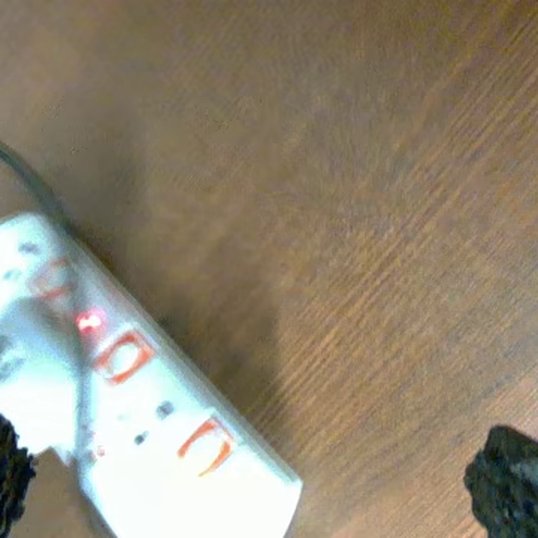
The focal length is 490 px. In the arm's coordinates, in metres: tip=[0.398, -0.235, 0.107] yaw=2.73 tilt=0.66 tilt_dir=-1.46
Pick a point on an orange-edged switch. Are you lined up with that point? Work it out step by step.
Orange-edged switch: pixel (129, 353)
Spot straight below the gripper: (353, 386)
Offset right in the image ≈ -0.094 m
Offset up in the image ≈ 0.013 m
Image right, in the arm's axes = (cos(yaw), sin(yaw)) = (cos(2.73), sin(2.73)) = (-0.916, 0.400)
Image up, in the arm's axes = (-sin(yaw), cos(yaw)) = (-0.400, -0.916)
Move = offset right · image right + offset up · image up = -0.094 · (-0.916, 0.400) + 0.013 · (-0.400, -0.916) = (0.081, -0.050) m
Target = tip + move = (0.398, -0.235) + (0.081, -0.050) = (0.479, -0.285) m
Distance to move = √(0.081² + (-0.050)²) = 0.095 m
Lined up (within 0.02 m)? 0.095 ≥ 0.02, so no
